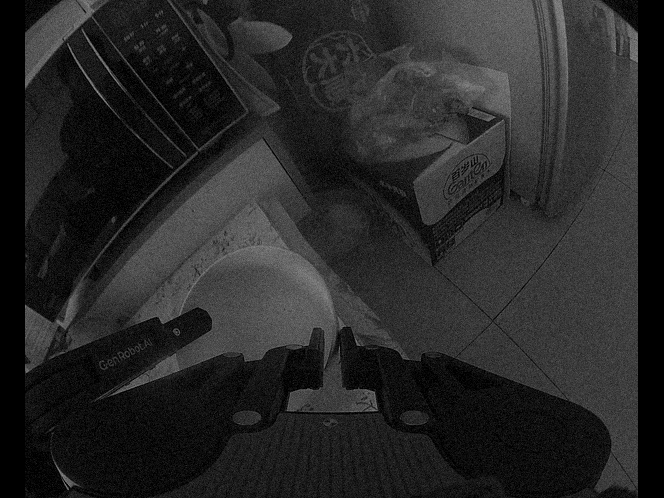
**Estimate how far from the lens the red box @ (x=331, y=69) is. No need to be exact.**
423 mm

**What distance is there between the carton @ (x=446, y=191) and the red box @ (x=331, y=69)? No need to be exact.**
296 mm

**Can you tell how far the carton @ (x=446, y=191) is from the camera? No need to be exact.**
436 mm

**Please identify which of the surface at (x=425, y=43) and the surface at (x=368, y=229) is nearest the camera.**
the surface at (x=425, y=43)

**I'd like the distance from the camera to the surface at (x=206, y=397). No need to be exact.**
61 mm

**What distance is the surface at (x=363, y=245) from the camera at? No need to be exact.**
641 mm

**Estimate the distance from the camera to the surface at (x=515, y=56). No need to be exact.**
291 mm

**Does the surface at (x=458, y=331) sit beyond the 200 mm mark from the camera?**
yes

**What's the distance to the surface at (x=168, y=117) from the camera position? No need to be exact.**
245 mm

